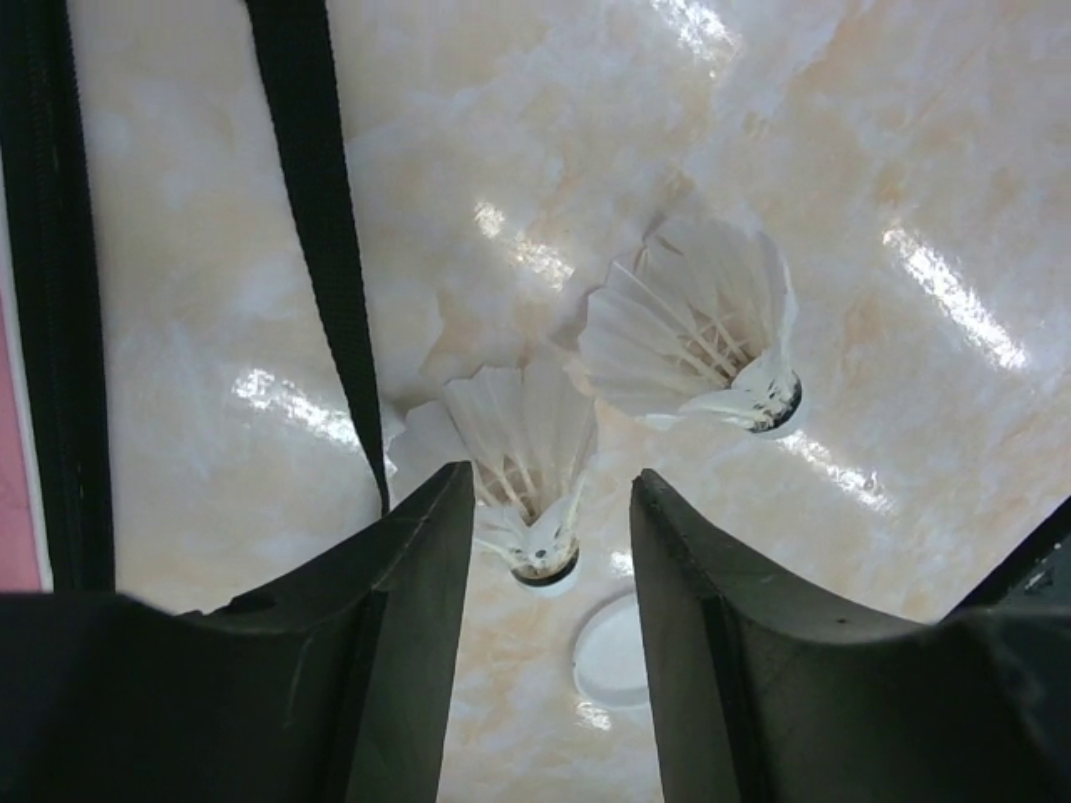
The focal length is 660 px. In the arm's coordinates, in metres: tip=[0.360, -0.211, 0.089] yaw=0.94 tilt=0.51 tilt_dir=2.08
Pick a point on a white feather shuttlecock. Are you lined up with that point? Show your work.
White feather shuttlecock: at (522, 425)
Going straight down, the gripper lands at: (500, 376)
Gap right in the picture ≈ 0.005 m
Gap up in the picture ≈ -0.014 m
Picture right, in the arm's axes = (cos(yaw), sin(yaw)) = (cos(0.94), sin(0.94)) = (0.590, 0.808)
Picture up, in the arm's axes = (-sin(yaw), cos(yaw)) = (-0.808, 0.590)
Move = gap right · picture right + gap up · picture up = 0.005 · (0.590, 0.808) + (-0.014) · (-0.808, 0.590) = (0.014, -0.004) m
Goal = tip + move = (0.360, -0.211) + (0.014, -0.004) = (0.374, -0.215) m
Length of the move = √(0.014² + (-0.004)²) = 0.015 m
Lined up (within 0.02 m)? 0.015 < 0.02, so yes
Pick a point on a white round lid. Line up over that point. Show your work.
White round lid: at (608, 659)
Going straight down, the gripper lands at: (500, 376)
Gap right in the picture ≈ 0.045 m
Gap up in the picture ≈ -0.144 m
Picture right, in the arm's axes = (cos(yaw), sin(yaw)) = (cos(0.94), sin(0.94)) = (0.590, 0.808)
Picture up, in the arm's axes = (-sin(yaw), cos(yaw)) = (-0.808, 0.590)
Move = gap right · picture right + gap up · picture up = 0.045 · (0.590, 0.808) + (-0.144) · (-0.808, 0.590) = (0.143, -0.049) m
Goal = tip + move = (0.360, -0.211) + (0.143, -0.049) = (0.503, -0.260) m
Length of the move = √(0.143² + (-0.049)²) = 0.151 m
Lined up to begin with (within 0.02 m)? 0.151 ≥ 0.02, so no
